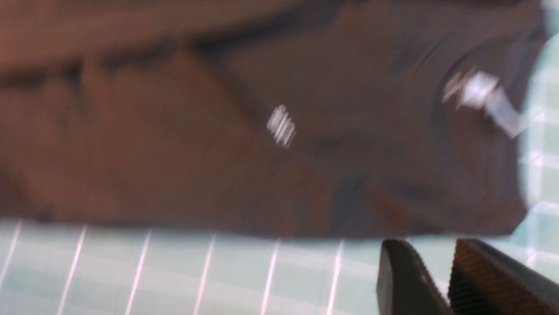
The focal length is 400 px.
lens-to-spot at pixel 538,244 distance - 29 centimeters
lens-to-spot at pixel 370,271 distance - 29 centimeters
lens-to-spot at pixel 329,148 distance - 31 centimeters
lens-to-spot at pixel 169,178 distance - 31 centimeters
